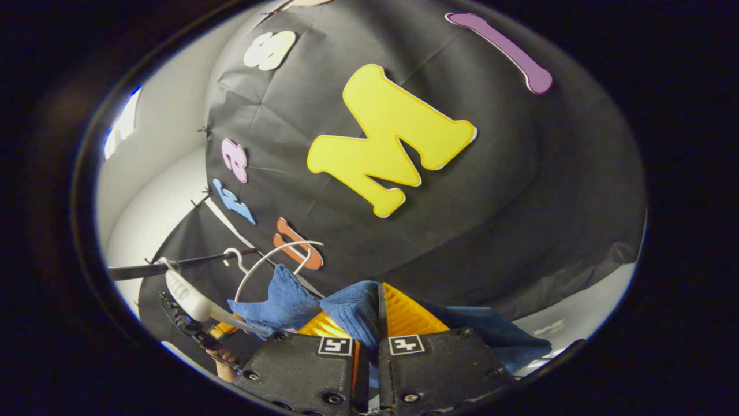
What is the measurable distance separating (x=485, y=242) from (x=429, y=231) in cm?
16.9

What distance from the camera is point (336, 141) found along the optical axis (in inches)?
15.72

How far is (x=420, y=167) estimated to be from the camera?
0.376 meters

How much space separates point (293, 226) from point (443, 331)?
70.1cm

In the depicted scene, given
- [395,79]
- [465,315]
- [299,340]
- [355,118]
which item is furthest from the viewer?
[355,118]

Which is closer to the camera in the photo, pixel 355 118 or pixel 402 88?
pixel 402 88

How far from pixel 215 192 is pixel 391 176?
1093 mm

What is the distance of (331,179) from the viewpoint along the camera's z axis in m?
0.478

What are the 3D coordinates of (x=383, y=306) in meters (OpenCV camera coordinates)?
(0.008, 0.070, 0.108)

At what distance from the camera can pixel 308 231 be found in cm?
66.3

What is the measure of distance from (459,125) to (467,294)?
2.256 ft

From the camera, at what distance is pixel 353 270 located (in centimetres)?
71.3

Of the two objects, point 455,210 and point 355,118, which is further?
point 455,210

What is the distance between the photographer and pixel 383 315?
3.82 inches

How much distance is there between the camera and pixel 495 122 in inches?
9.98

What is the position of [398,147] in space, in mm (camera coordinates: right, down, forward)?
(58, -153, 361)

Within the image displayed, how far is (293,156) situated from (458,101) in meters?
0.448

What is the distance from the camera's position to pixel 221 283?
2.567 feet

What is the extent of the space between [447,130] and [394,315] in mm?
349

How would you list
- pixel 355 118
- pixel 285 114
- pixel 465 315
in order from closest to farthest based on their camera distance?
pixel 465 315 → pixel 355 118 → pixel 285 114

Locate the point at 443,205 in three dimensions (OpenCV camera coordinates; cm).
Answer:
(17.1, -1.8, 41.2)

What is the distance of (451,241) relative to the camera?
0.468 meters

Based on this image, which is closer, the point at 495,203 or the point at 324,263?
the point at 495,203
